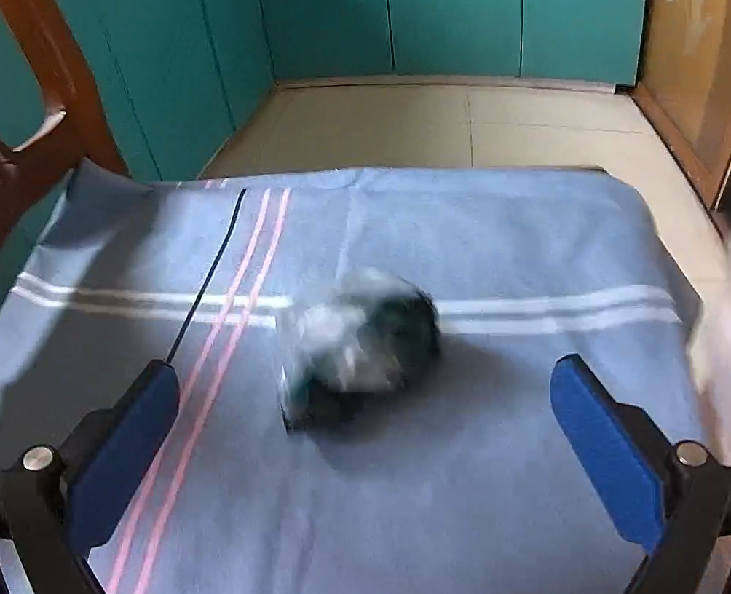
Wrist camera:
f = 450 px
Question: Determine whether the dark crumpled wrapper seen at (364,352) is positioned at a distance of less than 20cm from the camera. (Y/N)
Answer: Y

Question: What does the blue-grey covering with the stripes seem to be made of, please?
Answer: Woven fabric

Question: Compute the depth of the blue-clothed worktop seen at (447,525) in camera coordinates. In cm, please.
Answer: 15.1cm

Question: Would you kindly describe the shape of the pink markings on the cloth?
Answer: Long, narrow parallel stripes

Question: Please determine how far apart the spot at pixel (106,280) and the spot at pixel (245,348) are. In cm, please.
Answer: 12.9cm

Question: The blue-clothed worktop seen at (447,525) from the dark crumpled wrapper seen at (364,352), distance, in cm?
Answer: 7.5cm

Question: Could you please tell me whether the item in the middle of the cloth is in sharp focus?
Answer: No, it looks blurred, as if it was moving.

